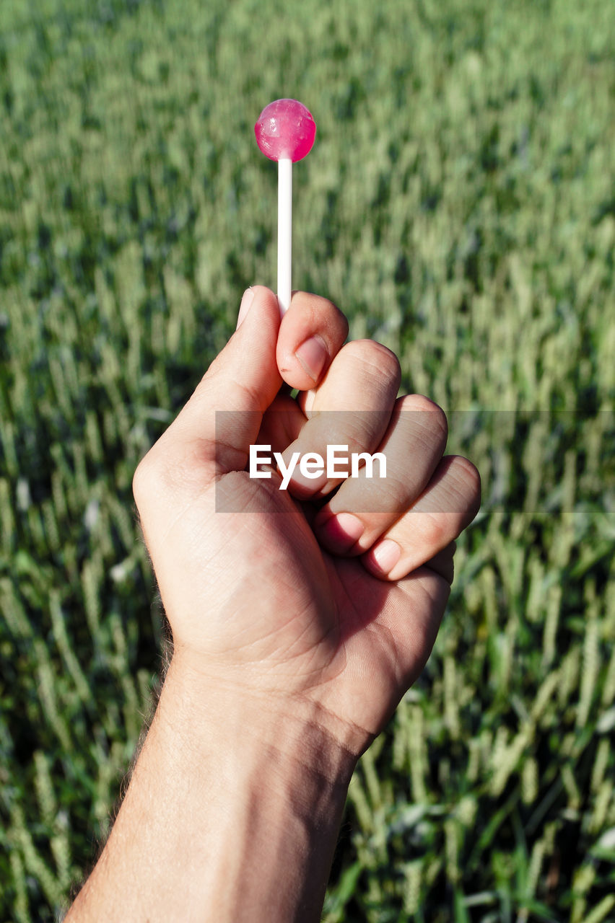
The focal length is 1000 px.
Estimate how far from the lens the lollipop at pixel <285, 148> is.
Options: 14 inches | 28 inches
14 inches
